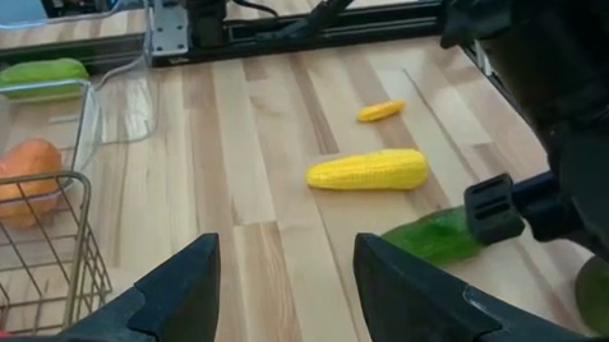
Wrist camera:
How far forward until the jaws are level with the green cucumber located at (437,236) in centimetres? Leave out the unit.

22.2

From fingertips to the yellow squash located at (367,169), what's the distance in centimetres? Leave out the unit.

32.5

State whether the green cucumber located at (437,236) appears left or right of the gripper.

right

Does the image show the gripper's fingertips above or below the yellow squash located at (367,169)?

below

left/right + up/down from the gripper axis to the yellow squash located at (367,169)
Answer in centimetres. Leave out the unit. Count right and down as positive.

(10.7, 7.3)

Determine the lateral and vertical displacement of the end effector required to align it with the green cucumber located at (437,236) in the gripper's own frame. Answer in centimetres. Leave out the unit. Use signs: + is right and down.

(15.1, 11.0)

